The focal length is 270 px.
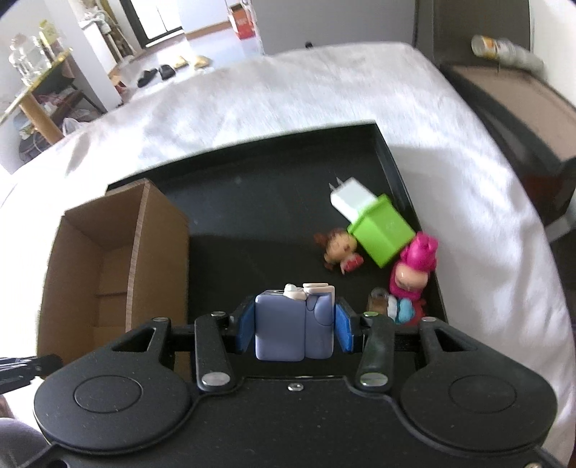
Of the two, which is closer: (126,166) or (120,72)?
(126,166)

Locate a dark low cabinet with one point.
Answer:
[522, 108]

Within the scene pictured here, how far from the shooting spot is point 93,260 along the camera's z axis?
0.870ft

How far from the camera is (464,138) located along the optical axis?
31.8cm

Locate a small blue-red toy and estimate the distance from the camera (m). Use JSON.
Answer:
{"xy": [400, 310], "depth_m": 0.222}

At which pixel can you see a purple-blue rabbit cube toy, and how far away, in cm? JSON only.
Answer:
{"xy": [293, 324], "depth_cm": 12.0}

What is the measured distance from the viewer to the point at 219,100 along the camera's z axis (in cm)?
46.5

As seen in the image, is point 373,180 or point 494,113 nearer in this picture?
point 373,180

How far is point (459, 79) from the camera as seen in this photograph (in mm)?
402

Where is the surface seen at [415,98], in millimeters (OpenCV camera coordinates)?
(202, -234, 375)

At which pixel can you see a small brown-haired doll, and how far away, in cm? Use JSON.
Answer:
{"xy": [338, 248], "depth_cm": 24.9}

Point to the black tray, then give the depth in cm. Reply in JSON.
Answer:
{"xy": [259, 223], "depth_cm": 30.4}

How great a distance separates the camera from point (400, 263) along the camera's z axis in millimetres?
228

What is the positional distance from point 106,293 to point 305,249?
9.77 inches

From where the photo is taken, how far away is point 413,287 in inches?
8.62

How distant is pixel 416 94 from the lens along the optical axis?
37.9 cm

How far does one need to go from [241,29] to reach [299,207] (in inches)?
82.17

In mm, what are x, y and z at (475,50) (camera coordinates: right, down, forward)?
(487, -507, 464)

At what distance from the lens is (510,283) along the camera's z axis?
215 millimetres

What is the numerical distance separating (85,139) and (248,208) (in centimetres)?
61.1

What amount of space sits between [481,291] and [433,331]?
204mm

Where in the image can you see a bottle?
(504, 50)
